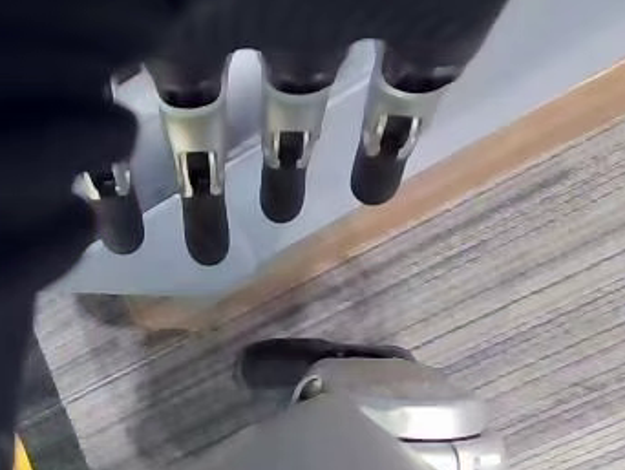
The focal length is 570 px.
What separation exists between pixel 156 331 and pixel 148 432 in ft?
0.372

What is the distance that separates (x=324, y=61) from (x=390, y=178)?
8.2 cm

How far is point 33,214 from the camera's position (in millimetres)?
64

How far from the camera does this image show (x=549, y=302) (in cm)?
59.4

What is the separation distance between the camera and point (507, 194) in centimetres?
60.7

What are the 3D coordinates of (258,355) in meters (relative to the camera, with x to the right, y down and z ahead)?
(-0.054, 0.124, 0.585)

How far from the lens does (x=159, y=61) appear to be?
96 millimetres

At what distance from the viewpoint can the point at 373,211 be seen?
1.722 ft

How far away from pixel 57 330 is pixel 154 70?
1.949ft

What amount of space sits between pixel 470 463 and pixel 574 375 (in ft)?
1.052

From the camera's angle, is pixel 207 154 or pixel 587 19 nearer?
pixel 207 154

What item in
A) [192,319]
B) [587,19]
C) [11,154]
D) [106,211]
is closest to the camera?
[11,154]

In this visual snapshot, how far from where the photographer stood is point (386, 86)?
0.135 metres

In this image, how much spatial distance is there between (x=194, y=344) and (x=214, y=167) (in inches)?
18.42

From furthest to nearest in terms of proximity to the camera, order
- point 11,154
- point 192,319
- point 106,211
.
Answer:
point 192,319
point 106,211
point 11,154

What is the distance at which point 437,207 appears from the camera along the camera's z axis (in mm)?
606

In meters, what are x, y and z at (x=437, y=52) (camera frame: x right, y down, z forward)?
(0.020, -0.030, 0.110)

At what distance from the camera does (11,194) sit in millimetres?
61

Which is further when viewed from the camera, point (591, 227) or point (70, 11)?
point (591, 227)

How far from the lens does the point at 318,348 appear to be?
1.900 ft

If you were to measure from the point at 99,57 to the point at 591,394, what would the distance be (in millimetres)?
605

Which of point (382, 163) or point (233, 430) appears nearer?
point (382, 163)

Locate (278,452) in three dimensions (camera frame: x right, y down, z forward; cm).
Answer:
(-1.0, 6.8, 17.7)
